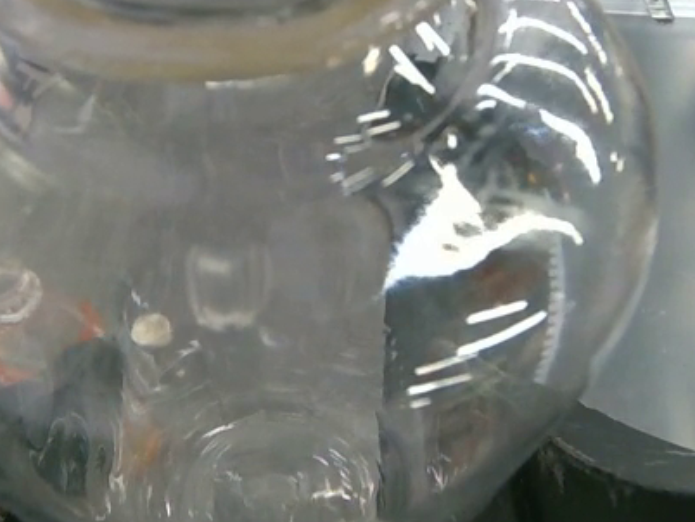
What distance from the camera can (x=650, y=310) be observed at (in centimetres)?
55.6

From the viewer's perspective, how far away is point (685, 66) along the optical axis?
73.7 centimetres

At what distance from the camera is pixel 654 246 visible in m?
0.591

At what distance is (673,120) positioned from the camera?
686mm

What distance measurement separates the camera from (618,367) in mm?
524
